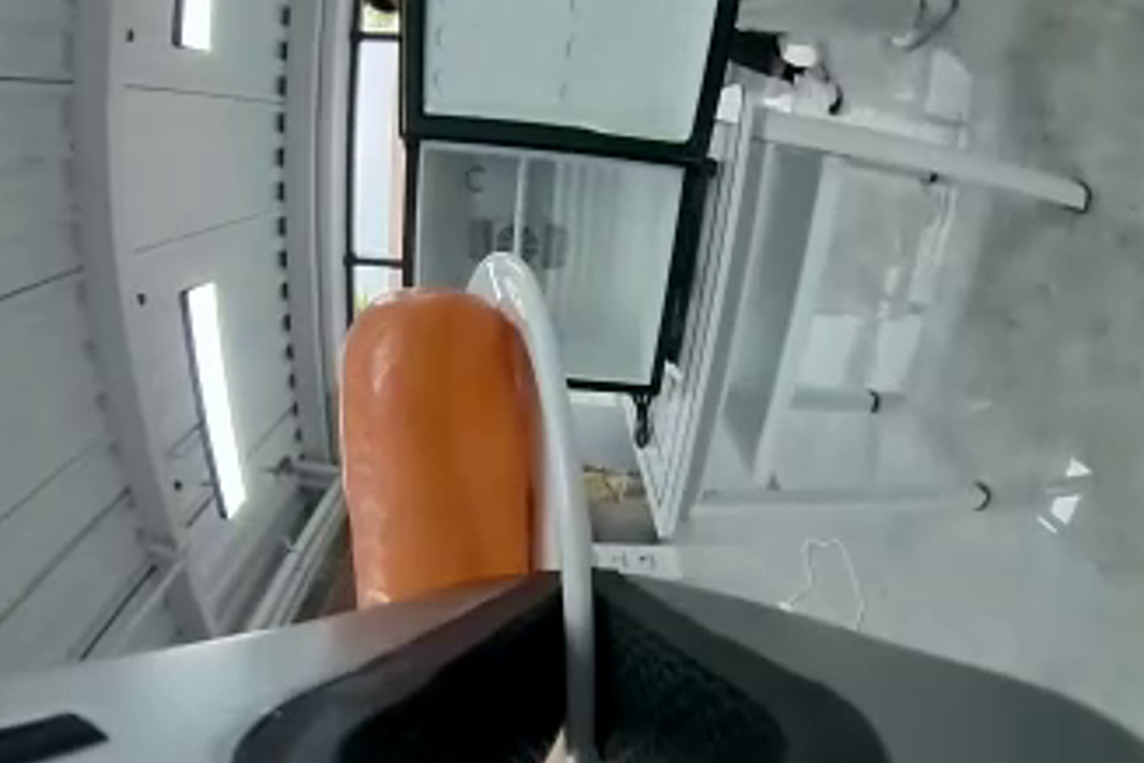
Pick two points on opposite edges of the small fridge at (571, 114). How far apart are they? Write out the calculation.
True size ≈ 43.8 cm
Endpoints: (404, 90), (709, 135)
Size in pixels = √((709 − 404)² + (135 − 90)²) = 308 px
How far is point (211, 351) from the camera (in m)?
2.144
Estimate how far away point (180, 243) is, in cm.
234.2
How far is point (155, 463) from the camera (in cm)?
194.6
